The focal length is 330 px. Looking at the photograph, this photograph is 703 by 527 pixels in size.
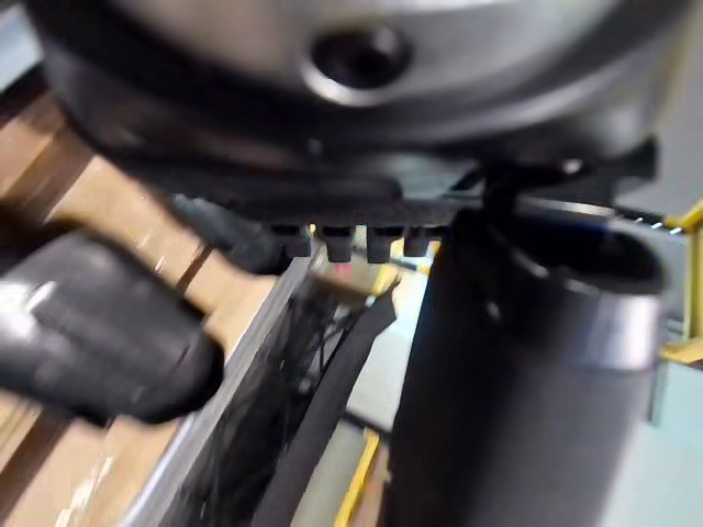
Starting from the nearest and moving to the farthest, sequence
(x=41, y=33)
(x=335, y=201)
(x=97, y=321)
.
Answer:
1. (x=41, y=33)
2. (x=335, y=201)
3. (x=97, y=321)

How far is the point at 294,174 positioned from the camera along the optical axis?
2.16 inches

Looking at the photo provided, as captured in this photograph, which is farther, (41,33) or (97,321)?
(97,321)

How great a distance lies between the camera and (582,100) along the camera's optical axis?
0.147 ft

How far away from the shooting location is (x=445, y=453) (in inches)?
2.61

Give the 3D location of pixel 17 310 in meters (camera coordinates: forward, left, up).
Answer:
(0.163, 0.177, -0.014)

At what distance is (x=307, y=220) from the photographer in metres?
0.08

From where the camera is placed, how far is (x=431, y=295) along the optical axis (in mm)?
75

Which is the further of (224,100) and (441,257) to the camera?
(441,257)

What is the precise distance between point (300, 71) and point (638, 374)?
65 mm

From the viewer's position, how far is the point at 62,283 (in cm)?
17.8

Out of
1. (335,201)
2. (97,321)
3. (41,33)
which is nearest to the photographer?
(41,33)

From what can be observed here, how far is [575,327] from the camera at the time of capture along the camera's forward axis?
47 millimetres

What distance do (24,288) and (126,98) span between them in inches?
7.33

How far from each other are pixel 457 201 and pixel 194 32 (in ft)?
0.16

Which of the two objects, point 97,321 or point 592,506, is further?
point 97,321

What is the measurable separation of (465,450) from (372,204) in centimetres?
5.1

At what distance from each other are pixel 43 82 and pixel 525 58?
0.947ft

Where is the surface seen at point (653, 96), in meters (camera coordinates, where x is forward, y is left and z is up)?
(0.044, -0.039, 0.026)

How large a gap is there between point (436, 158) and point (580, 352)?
36 millimetres

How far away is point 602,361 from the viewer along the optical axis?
0.156 feet

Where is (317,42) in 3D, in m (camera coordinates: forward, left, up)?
(0.041, 0.006, 0.030)

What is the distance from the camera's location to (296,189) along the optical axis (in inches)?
2.37
